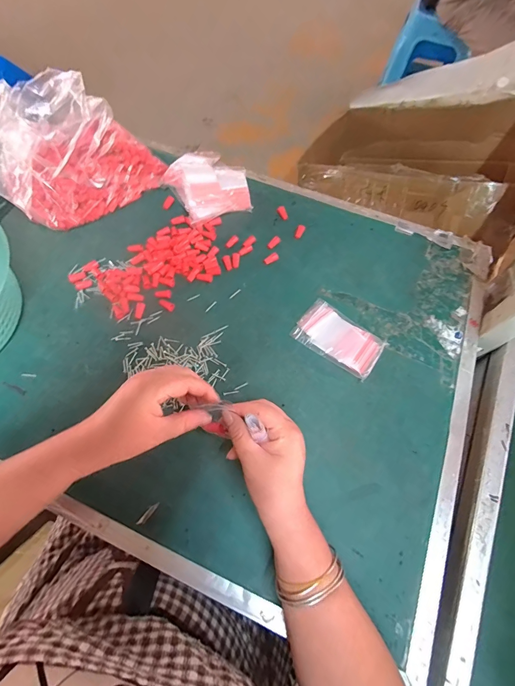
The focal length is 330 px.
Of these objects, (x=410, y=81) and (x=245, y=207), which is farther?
(x=410, y=81)

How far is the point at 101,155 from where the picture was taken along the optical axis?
555mm

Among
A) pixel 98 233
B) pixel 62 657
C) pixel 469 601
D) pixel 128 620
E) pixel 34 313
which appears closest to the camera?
pixel 62 657

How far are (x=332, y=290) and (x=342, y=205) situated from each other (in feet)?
0.616

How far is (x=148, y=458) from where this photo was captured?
0.392 metres

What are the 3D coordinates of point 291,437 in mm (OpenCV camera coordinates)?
(32, 89, 309)

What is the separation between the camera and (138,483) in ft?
1.248

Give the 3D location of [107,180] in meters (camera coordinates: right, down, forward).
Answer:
(-0.249, -0.269, 0.544)

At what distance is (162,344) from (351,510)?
0.313 meters

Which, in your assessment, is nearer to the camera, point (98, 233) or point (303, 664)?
point (303, 664)

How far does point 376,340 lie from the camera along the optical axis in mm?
451

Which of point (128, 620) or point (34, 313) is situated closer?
point (128, 620)

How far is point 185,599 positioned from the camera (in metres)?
0.336

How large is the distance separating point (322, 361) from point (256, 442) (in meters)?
0.176

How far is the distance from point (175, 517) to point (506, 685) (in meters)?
0.357

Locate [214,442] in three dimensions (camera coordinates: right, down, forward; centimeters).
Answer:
(-5.2, 12.1, 39.7)

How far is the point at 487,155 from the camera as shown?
1079 mm

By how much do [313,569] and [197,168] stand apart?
1.946 ft

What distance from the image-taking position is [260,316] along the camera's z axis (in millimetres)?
475

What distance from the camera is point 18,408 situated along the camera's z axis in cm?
41.8

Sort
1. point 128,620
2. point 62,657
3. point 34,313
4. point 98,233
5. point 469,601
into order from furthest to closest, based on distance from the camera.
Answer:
point 98,233 → point 34,313 → point 469,601 → point 128,620 → point 62,657

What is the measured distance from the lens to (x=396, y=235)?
556 millimetres

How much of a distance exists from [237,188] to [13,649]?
0.599m
